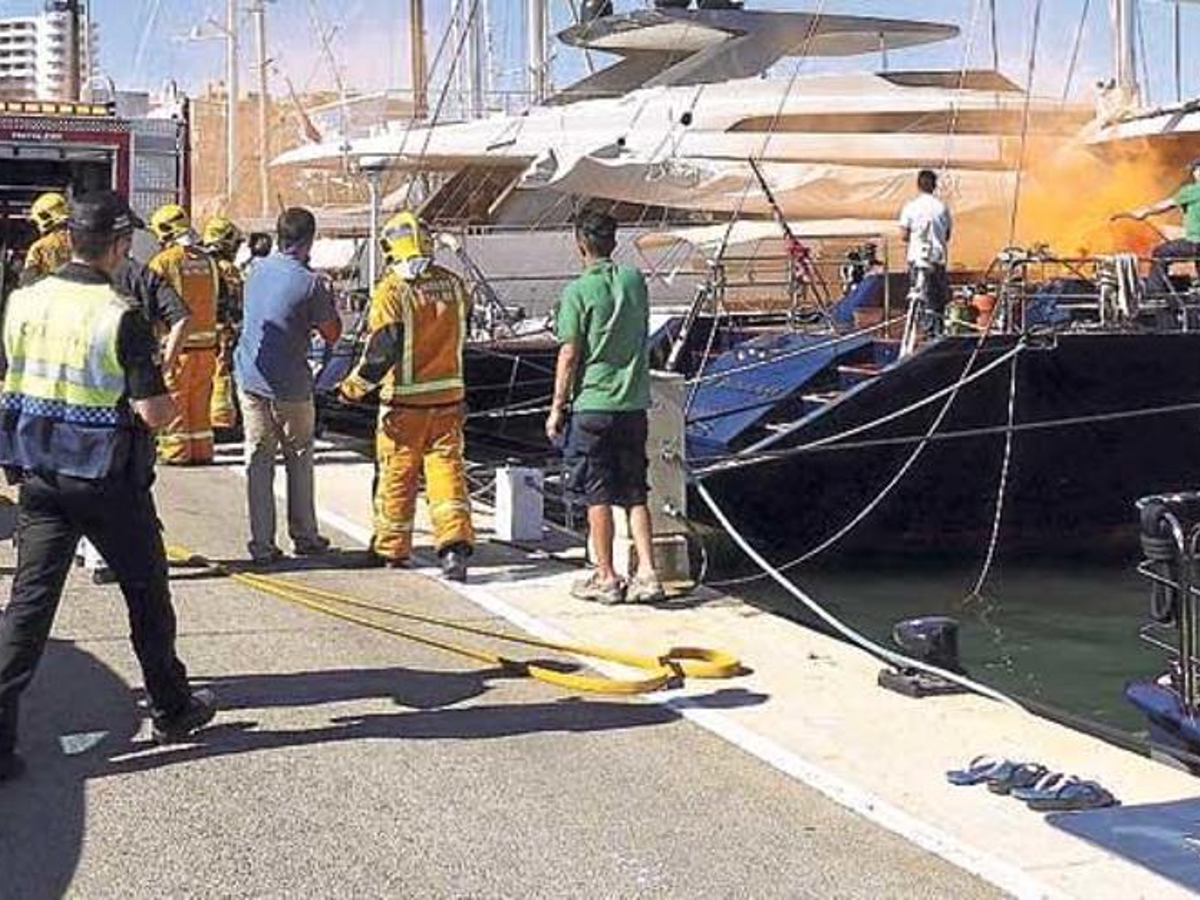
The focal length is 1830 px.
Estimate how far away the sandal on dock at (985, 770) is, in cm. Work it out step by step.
Endpoints: (947, 780), (1015, 761)
Real size ≈ 21.7 cm
Size in the image = √((1015 − 947)² + (780 − 761)²) = 71 px
Depth = focal length × real size / size in the image = 1830 × 21.7 / 71 = 559.3 cm
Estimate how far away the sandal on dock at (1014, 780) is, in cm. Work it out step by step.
Endpoints: (986, 786), (1049, 769)
Real size ≈ 19.3 cm
Size in the image = √((1049 − 986)² + (786 − 769)²) = 65 px
Depth = focal length × real size / size in the image = 1830 × 19.3 / 65 = 543.4 cm
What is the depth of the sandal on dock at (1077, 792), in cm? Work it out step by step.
Endpoints: (1026, 803), (1117, 800)
Real size ≈ 26.6 cm
Size in the image = √((1117 − 1026)² + (803 − 800)²) = 91 px
Depth = focal length × real size / size in the image = 1830 × 26.6 / 91 = 534.9 cm
